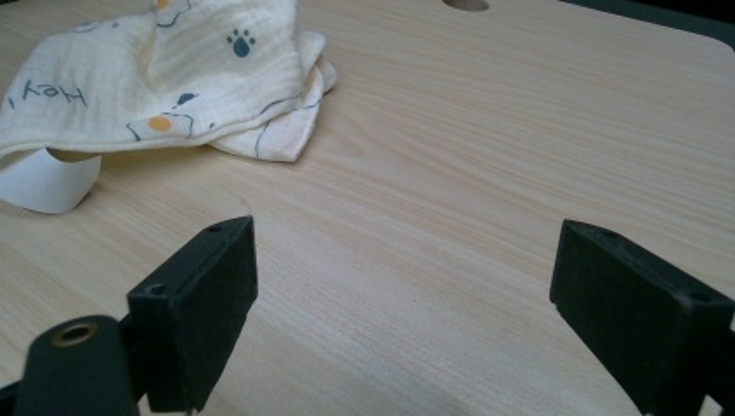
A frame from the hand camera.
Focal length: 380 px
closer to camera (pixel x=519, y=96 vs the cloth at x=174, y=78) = cloth at x=174, y=78
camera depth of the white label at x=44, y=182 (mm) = 165
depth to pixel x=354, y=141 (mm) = 217
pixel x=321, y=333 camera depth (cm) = 14.0
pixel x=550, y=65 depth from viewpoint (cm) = 29.8
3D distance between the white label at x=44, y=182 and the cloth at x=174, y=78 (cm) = 8.2
